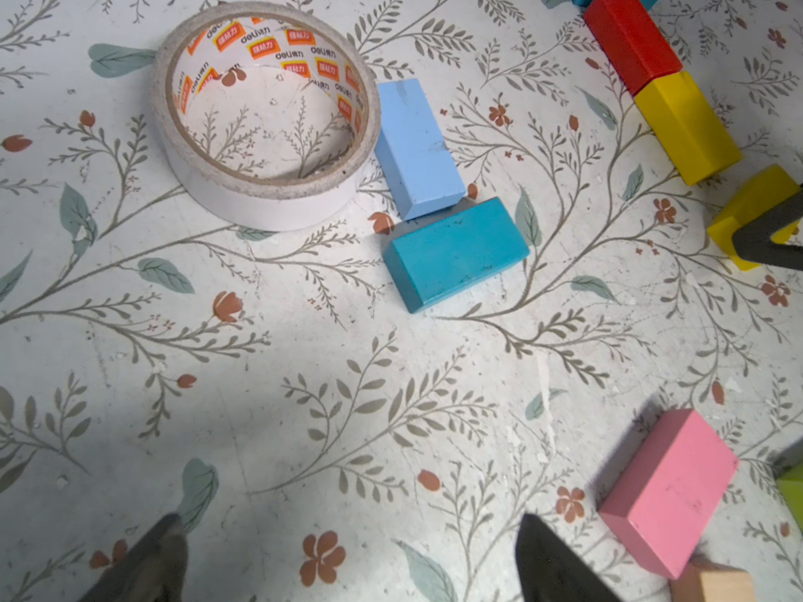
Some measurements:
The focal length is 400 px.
### what depth is the light blue block at 420,146 at
A rough figure will do. Reply in plain English.
The depth is 0.19 meters.

### Measure longest side of the pink block at 666,489. A rough figure will do. Reply in plain English.
About 0.06 meters.

### Work out which of the red block at 631,40 and the pink block at 666,489 is closer to the camera. Reply in plain English.
That would be the pink block.

